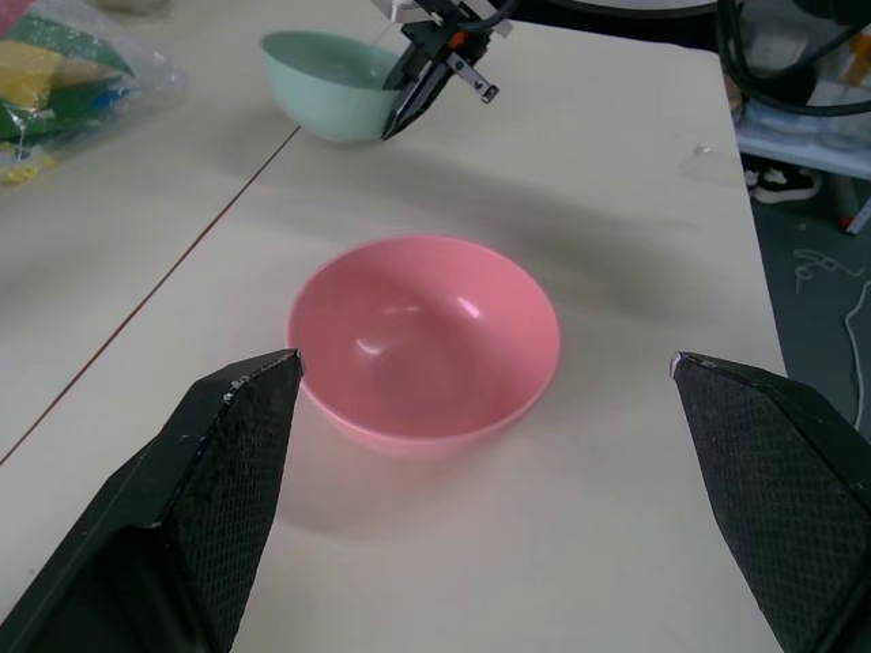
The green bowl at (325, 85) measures 3.7 in across.
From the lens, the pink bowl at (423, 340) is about 11.5 in away.
